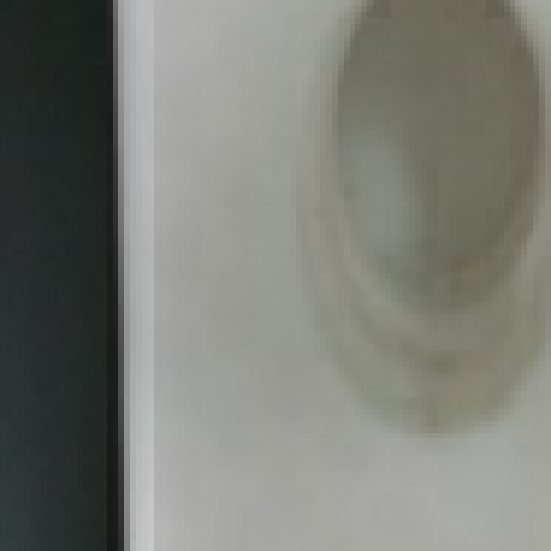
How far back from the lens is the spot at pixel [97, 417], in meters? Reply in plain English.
The spot at pixel [97, 417] is at a depth of 0.130 m.
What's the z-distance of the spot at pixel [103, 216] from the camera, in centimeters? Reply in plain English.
From where the picture was taken, the spot at pixel [103, 216] is about 12.5 cm away.
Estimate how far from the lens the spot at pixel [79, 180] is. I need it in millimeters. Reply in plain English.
The z-distance from the camera to the spot at pixel [79, 180] is 124 mm.
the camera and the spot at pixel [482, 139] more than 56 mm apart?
yes
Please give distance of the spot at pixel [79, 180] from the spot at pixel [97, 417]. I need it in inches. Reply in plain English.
distance from the spot at pixel [79, 180] to the spot at pixel [97, 417] is roughly 0.7 in
